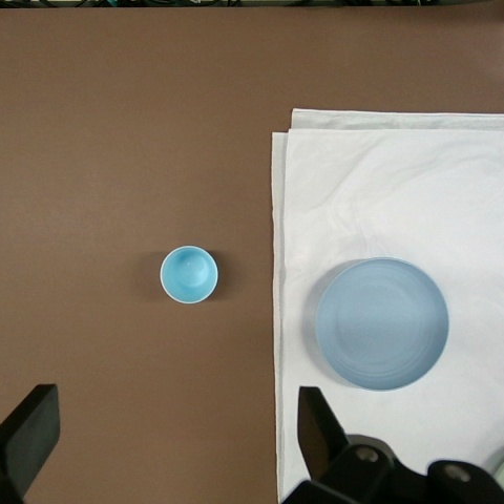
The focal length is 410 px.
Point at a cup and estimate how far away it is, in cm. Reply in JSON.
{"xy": [189, 274], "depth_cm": 59.5}
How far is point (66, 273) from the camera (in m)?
0.625
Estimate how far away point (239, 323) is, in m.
0.622
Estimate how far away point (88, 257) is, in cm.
62.4
